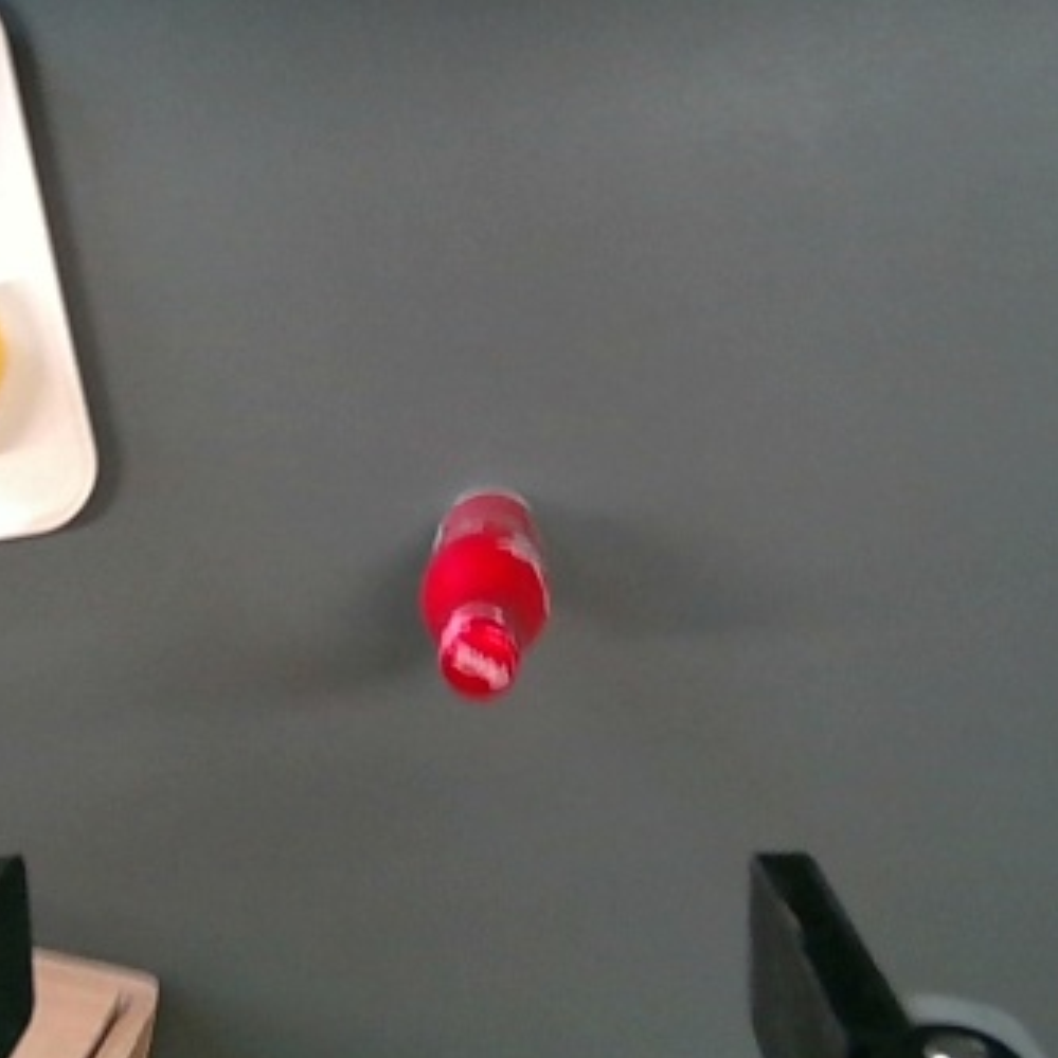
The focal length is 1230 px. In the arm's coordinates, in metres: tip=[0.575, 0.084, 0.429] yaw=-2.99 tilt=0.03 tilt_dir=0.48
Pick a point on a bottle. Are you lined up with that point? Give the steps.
Bottle: pixel (484, 579)
Where the gripper would land: (463, 443)
Offset right in the picture ~ 0.011 m
Offset up in the picture ~ -0.036 m
Picture right, in the arm's axes = (cos(yaw), sin(yaw)) = (cos(-2.99), sin(-2.99)) = (-0.989, -0.151)
Picture up, in the arm's axes = (-sin(yaw), cos(yaw)) = (0.151, -0.989)
Move = offset right * picture right + offset up * picture up = 0.011 * (-0.989, -0.151) + (-0.036) * (0.151, -0.989) = (-0.016, 0.034) m
Target = tip + move = (0.575, 0.084) + (-0.016, 0.034) = (0.559, 0.118) m
Distance to move = sqrt((-0.016)**2 + 0.034**2) = 0.038 m
Lined up (within 0.02 m)? 0.038 >= 0.02, so no
